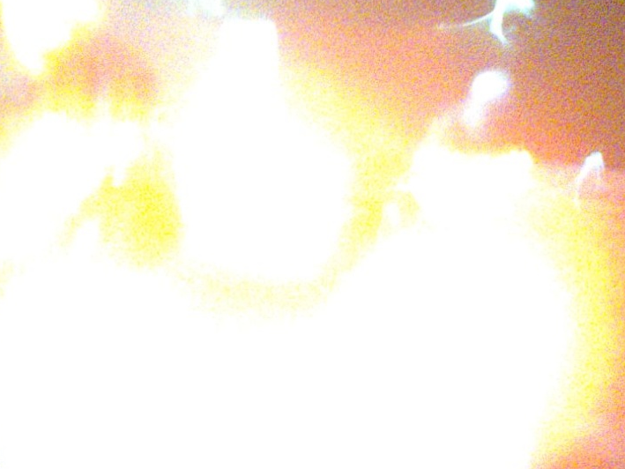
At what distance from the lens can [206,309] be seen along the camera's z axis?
903 cm

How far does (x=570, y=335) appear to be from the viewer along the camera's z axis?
29.9 ft

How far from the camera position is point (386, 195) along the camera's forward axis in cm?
941

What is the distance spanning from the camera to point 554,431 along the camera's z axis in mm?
9508

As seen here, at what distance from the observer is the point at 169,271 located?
9.09 m

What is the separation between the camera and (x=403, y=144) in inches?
363

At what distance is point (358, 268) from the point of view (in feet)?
30.0

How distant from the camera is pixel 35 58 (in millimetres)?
27460

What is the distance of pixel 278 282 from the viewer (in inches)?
360
